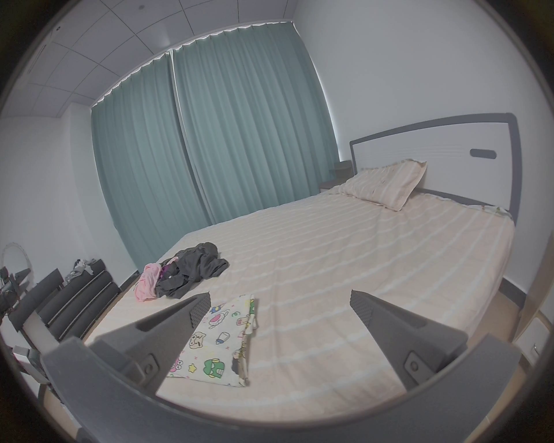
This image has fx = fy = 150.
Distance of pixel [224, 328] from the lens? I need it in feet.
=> 1.0 ft
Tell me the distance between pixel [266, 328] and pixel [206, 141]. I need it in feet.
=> 5.9 ft
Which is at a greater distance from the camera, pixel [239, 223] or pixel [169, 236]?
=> pixel [169, 236]
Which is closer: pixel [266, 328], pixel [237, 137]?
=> pixel [266, 328]
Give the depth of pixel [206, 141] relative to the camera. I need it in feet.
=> 4.8 ft
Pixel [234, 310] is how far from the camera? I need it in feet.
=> 1.1 ft
